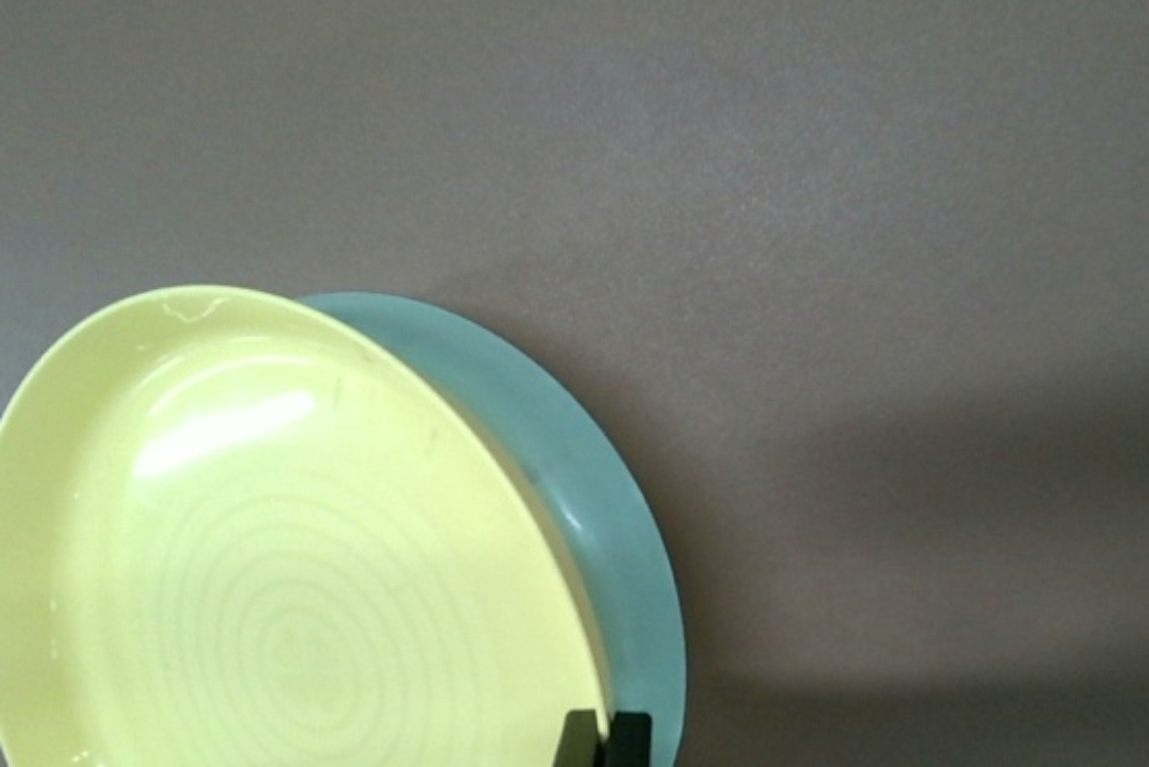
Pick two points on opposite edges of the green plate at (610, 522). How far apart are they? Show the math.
True size ≈ 11.6 cm
Edges: (403, 297), (687, 689)
Size in the image = √((687 - 403)² + (689 - 297)²) = 484 px
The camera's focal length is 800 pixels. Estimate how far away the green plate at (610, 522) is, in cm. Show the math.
Distance from the camera = focal length × true size / size in the image = 800 × 11.6 / 484 = 19.2 cm
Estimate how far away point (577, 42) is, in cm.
17.3
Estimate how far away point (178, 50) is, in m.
0.21
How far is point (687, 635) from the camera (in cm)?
18.5
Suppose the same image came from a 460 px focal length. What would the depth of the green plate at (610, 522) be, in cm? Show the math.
Distance from the camera = focal length × true size / size in the image = 460 × 11.6 / 484 = 11.0 cm
